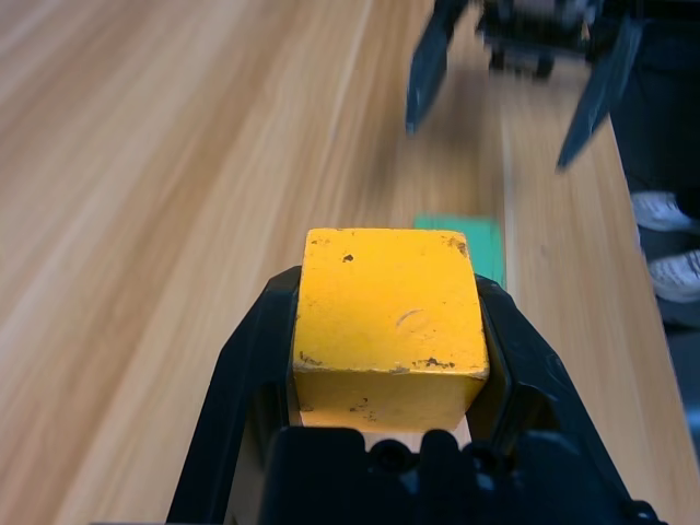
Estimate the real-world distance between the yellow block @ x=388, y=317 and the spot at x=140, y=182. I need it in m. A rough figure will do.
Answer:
0.31 meters
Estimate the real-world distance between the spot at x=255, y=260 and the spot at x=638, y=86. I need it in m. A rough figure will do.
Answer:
1.59 meters
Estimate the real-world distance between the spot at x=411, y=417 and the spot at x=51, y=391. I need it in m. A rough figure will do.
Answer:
0.24 meters
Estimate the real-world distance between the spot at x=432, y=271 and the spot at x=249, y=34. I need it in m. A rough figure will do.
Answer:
0.46 meters
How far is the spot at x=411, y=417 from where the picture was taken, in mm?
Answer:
103 millimeters
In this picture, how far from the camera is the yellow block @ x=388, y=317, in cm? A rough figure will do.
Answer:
9 centimeters
